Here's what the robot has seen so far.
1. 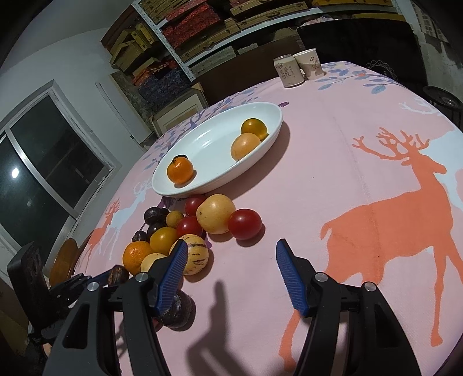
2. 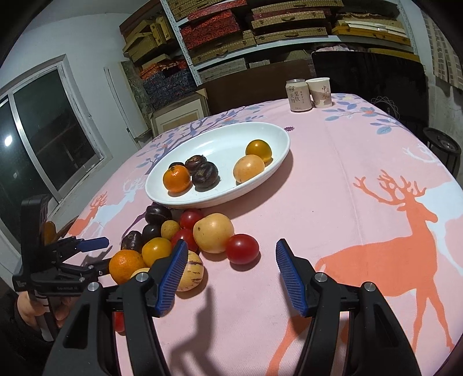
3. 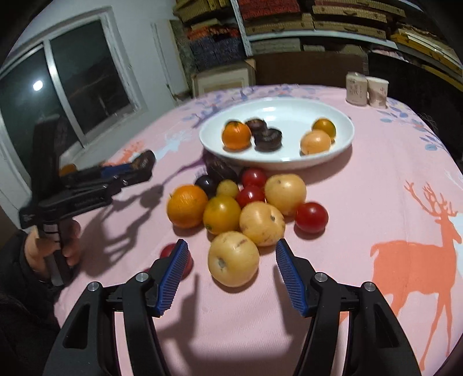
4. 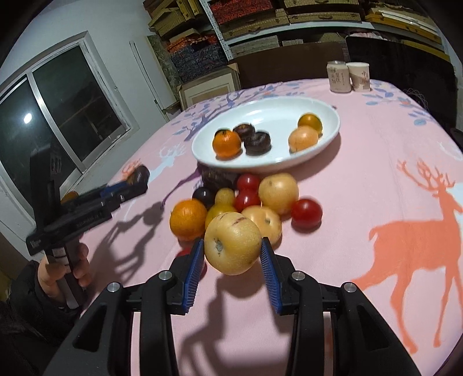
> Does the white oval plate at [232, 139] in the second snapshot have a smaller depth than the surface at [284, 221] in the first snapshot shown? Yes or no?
No.
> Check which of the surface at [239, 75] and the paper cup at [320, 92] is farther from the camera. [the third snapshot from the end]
surface at [239, 75]
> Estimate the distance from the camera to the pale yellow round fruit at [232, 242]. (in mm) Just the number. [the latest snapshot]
111
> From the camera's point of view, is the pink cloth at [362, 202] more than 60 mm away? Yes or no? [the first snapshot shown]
Yes.
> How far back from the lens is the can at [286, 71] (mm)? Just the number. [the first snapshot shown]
366
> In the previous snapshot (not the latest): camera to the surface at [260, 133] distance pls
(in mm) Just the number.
246
